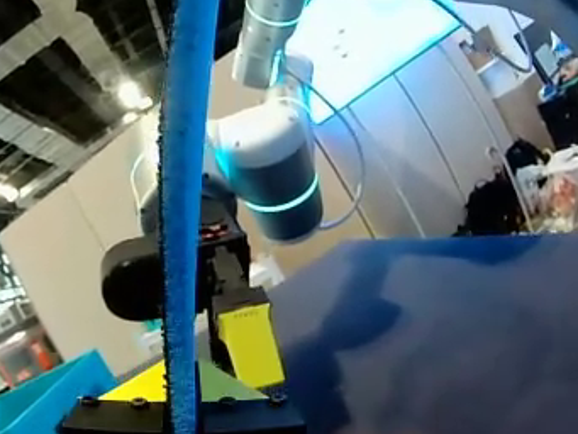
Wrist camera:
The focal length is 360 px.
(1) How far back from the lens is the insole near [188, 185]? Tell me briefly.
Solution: Approximately 6.2 centimeters.
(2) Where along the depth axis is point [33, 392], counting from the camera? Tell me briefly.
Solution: I'd say 54.1 centimeters.
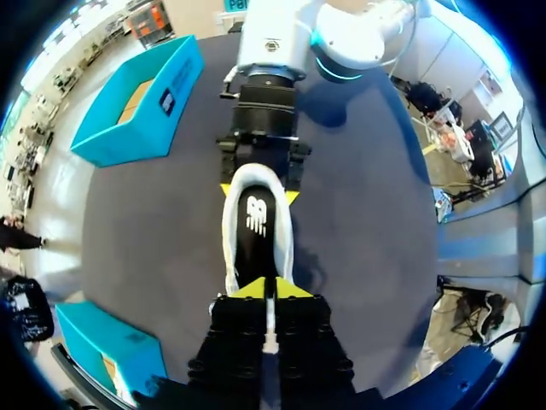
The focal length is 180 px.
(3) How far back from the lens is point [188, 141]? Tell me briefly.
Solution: Approximately 35.3 centimeters.
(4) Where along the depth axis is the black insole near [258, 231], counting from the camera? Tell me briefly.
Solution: I'd say 26.8 centimeters.
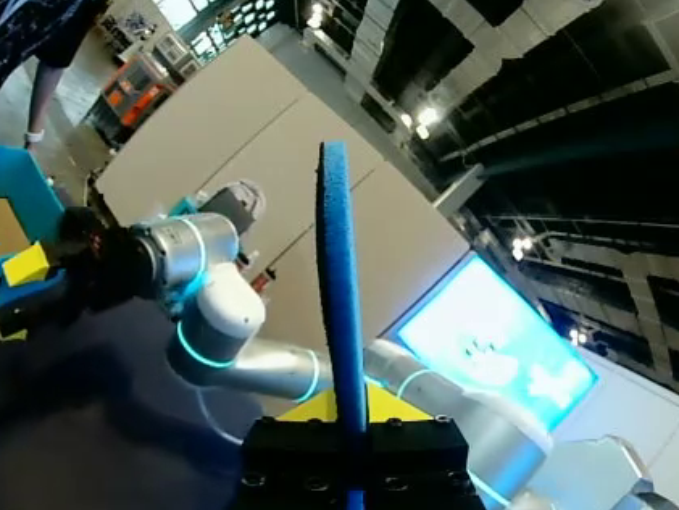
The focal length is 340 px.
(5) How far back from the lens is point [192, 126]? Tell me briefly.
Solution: Approximately 220.1 centimeters.
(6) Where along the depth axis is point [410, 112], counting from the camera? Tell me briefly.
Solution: I'd say 791.5 centimeters.
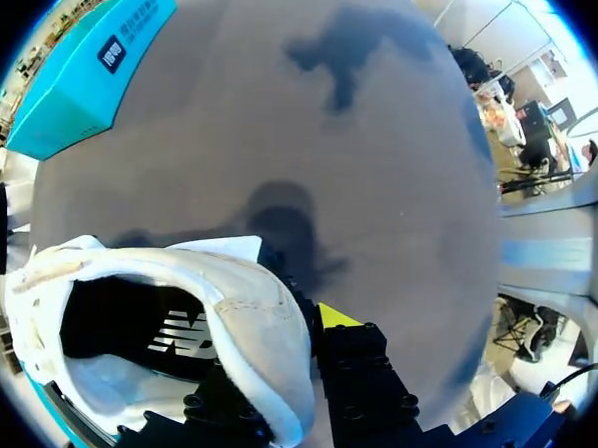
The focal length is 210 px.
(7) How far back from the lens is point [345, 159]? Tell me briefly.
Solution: Approximately 22.5 centimeters.
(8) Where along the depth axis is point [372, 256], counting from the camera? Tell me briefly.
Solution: I'd say 22.1 centimeters.
